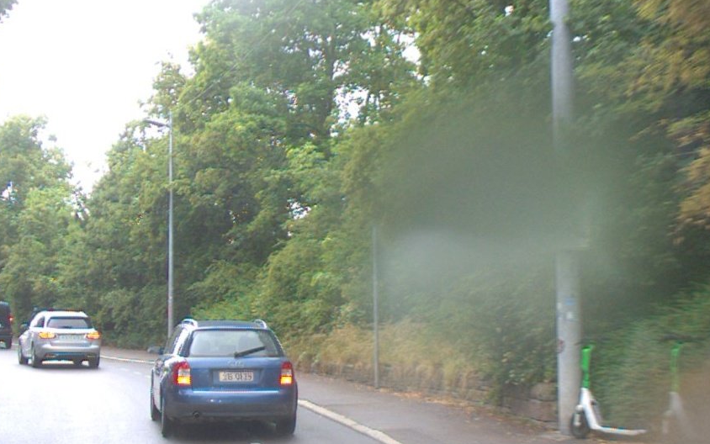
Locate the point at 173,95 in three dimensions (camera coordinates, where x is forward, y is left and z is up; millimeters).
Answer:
(56172, 7459, 4945)

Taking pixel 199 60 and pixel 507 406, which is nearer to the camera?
pixel 507 406

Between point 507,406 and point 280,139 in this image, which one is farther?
point 280,139

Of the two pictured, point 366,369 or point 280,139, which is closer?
point 366,369

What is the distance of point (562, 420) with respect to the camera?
55.6 feet

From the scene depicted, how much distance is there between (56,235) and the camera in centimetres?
6449

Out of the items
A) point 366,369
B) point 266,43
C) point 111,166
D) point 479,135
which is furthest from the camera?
point 111,166

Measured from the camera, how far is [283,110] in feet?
145

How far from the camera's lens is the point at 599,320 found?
1691cm

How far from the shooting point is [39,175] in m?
68.5

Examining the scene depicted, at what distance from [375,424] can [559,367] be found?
8.74 feet

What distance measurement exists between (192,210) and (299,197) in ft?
20.7

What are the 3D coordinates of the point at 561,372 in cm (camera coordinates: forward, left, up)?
(1700, -260, -180)

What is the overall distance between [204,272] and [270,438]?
30.8 metres

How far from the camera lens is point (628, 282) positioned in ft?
54.2

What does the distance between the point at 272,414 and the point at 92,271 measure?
43.1 meters

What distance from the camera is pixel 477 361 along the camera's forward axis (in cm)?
2090

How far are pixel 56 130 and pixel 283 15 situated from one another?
114 ft

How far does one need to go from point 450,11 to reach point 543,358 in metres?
6.40

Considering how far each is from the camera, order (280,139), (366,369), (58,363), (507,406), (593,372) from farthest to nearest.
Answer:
(280,139) > (58,363) > (366,369) > (507,406) > (593,372)

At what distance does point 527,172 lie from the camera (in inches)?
698

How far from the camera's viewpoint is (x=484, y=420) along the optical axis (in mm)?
18142

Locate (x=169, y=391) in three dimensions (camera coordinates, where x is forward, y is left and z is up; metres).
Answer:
(17.33, 2.38, -2.07)
